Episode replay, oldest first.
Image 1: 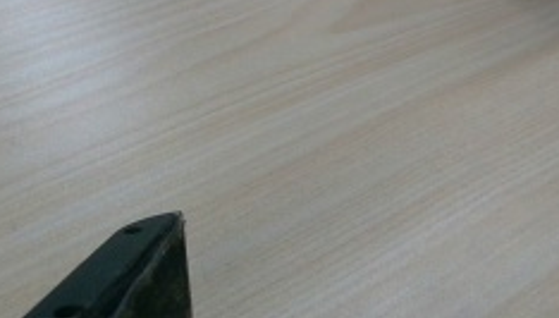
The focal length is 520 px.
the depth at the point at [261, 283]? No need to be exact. 0.14 m
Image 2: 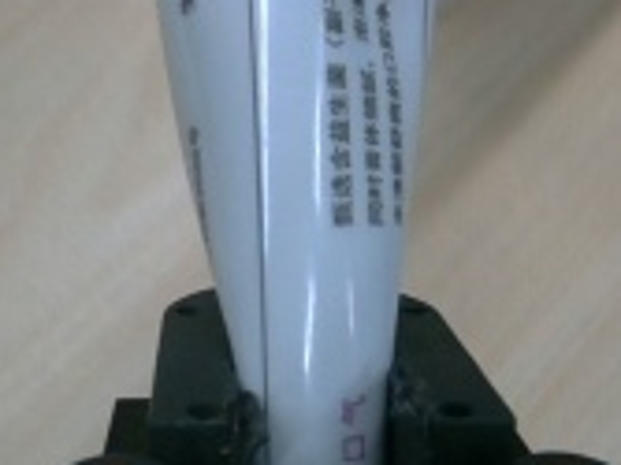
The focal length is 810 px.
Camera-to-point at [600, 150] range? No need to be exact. 0.21 m
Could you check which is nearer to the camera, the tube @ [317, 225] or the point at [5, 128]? the tube @ [317, 225]
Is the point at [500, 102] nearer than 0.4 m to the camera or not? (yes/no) yes
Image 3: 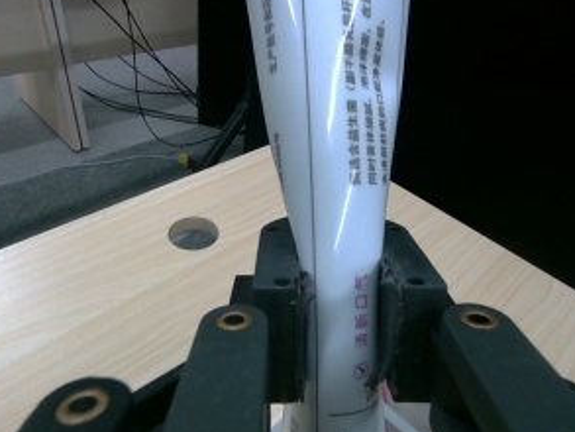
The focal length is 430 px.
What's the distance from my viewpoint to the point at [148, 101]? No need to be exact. 1.93 m
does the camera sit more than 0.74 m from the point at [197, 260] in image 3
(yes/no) no
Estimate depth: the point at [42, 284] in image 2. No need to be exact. 0.18 m
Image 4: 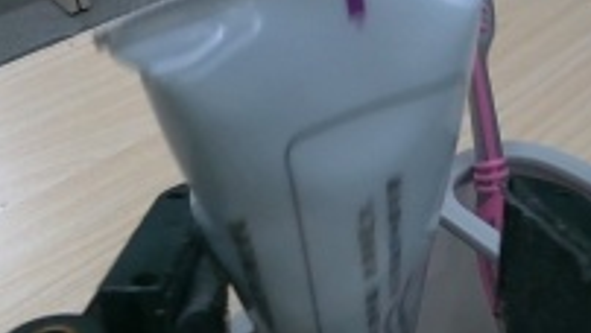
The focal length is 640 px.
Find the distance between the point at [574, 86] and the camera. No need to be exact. 0.36 m
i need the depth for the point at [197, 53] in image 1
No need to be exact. 0.21 m
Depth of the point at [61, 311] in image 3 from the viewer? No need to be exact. 0.33 m
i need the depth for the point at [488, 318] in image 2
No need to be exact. 0.19 m
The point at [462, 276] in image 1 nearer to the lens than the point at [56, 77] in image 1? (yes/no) yes
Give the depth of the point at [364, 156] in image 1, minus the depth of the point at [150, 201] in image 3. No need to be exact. -0.28 m
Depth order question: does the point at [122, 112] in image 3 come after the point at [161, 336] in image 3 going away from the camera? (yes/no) yes
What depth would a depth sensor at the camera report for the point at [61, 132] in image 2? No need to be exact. 0.19 m
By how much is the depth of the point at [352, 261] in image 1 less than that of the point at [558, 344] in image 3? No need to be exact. 0.22 m
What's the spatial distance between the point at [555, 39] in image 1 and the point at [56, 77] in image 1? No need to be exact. 0.20 m
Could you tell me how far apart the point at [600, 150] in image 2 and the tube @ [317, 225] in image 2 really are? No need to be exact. 0.15 m
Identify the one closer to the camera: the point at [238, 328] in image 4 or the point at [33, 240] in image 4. the point at [238, 328] in image 4
